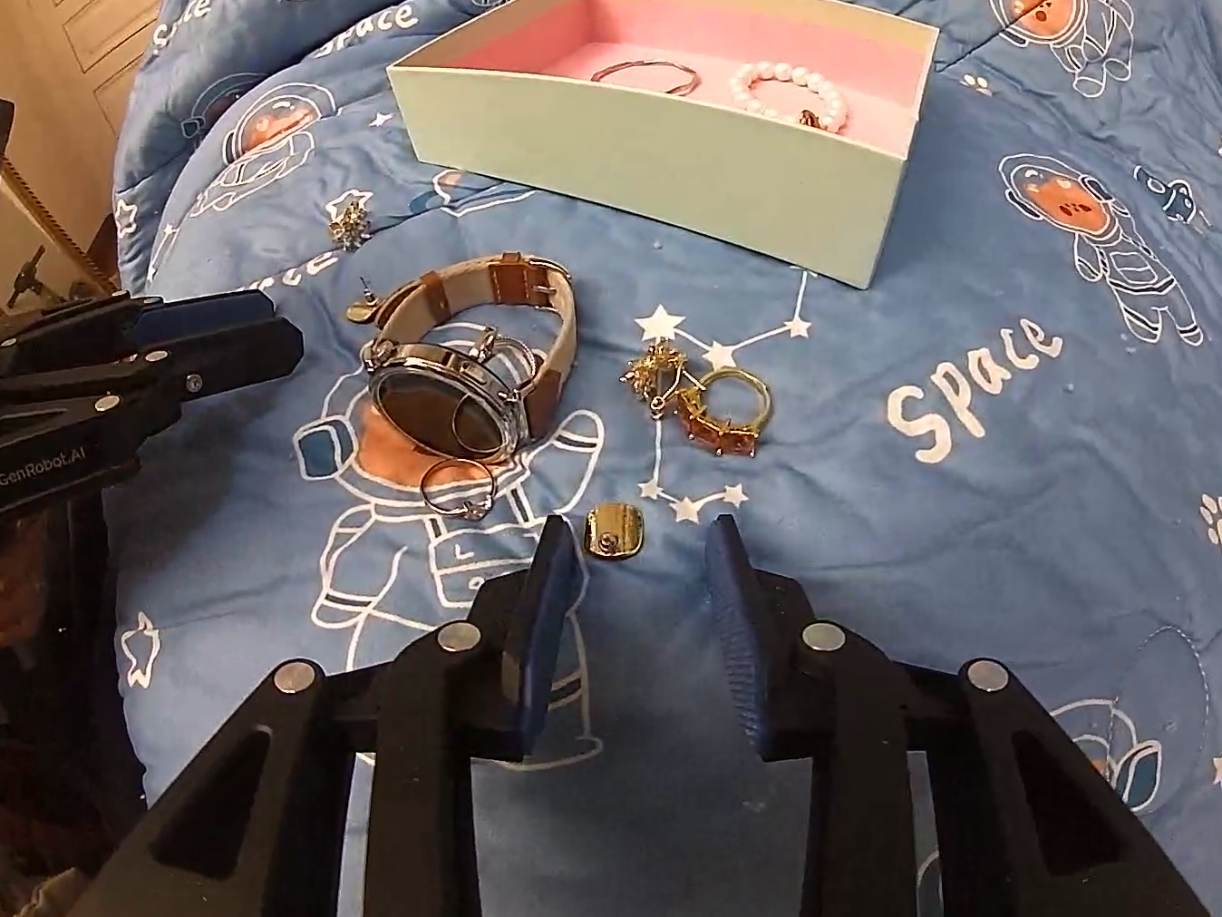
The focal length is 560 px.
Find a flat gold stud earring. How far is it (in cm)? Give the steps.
Location: (613, 531)
Endpoints: (614, 502), (614, 560)
Size in pixels = 560 − 502 = 58 px
Real size ≈ 1.4 cm
Distance = focal length × real size / size in pixels = 560 × 1.4 / 58 = 13.5 cm
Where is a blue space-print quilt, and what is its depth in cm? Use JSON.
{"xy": [1045, 436], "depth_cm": 12.6}
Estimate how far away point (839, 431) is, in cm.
13.6
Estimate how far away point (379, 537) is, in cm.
12.3
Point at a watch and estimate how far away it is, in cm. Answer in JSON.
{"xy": [456, 392], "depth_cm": 12.4}
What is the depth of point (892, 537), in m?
0.117
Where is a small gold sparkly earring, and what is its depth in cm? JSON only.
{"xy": [657, 372], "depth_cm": 14.5}
